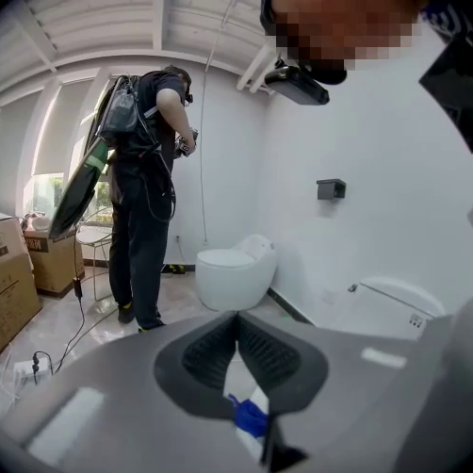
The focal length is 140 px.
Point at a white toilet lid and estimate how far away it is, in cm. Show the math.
Position in the image: (224, 258)
Edges: (199, 259), (252, 259)
Span in the image = 252 - 199 = 53 px
Actual span ≈ 41.6 cm
Distance from the camera = focal length * actual span / span in the image = 140 * 41.6 / 53 = 109.9 cm
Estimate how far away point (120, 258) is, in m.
0.718
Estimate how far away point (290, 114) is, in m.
1.192
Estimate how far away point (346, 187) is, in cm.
77.2
